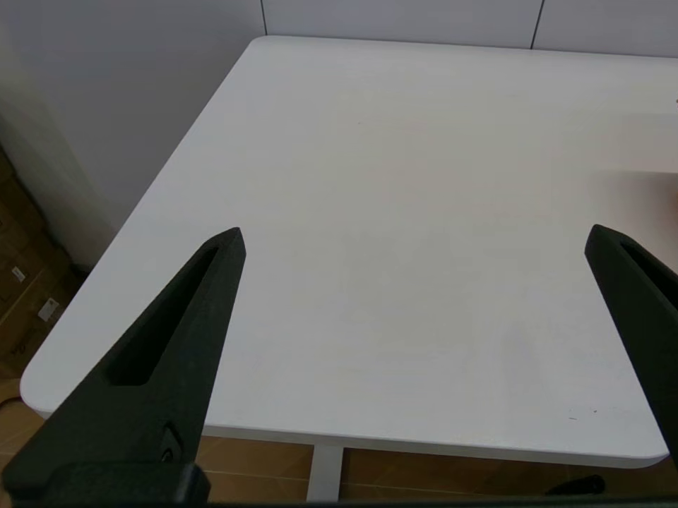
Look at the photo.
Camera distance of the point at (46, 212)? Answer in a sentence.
The camera depth at the point at (46, 212) is 1.141 metres.

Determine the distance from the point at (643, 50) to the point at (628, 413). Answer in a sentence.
The point at (628, 413) lies at a distance from the point at (643, 50) of about 0.609 metres.

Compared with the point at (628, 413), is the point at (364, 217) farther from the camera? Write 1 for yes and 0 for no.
1

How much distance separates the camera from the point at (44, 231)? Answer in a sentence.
The point at (44, 231) lies at roughly 1.201 metres from the camera.

